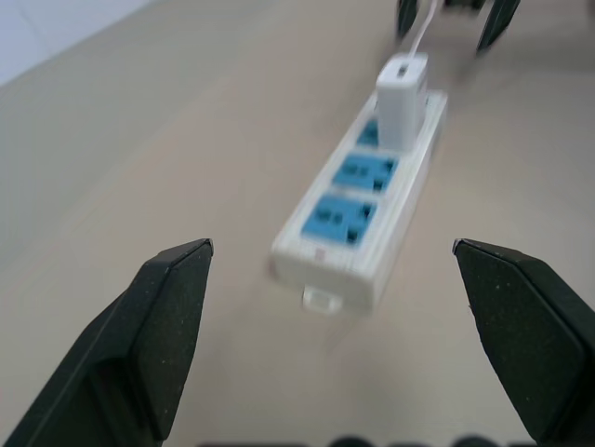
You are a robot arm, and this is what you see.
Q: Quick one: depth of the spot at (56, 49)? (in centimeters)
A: 58.3 centimeters or so.
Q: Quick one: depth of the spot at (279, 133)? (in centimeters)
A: 31.0 centimeters or so.
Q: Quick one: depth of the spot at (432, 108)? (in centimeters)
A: 24.5 centimeters or so.
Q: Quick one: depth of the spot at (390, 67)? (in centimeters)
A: 20.6 centimeters or so.
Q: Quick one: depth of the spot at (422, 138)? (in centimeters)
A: 22.8 centimeters or so.
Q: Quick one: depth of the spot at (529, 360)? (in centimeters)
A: 7.1 centimeters or so.
